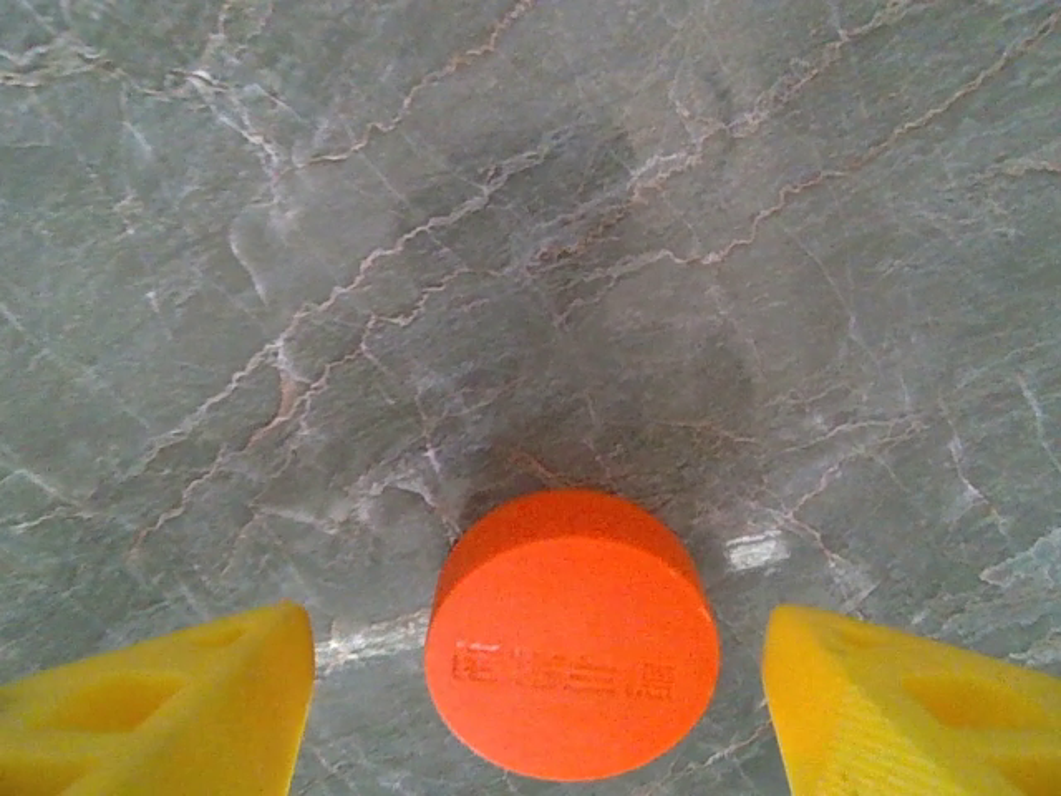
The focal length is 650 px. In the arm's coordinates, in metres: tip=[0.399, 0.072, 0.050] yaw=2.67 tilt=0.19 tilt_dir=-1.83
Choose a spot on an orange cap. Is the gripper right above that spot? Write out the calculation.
Orange cap: at (571, 634)
Spot straight below the gripper: (542, 588)
Offset right in the picture: about 0.005 m
Offset up in the picture: about -0.010 m
Picture right, in the arm's axes = (cos(yaw), sin(yaw)) = (cos(2.67), sin(2.67)) = (-0.891, 0.454)
Picture up, in the arm's axes = (-sin(yaw), cos(yaw)) = (-0.454, -0.891)
Move = offset right * picture right + offset up * picture up = 0.005 * (-0.891, 0.454) + (-0.010) * (-0.454, -0.891) = (0.000, 0.011) m
Goal = tip + move = (0.399, 0.072) + (0.000, 0.011) = (0.399, 0.083) m
Length of the move = sqrt(0.000^2 + 0.011^2) = 0.011 m
Lined up (within 0.02 m)? 0.011 < 0.02, so yes
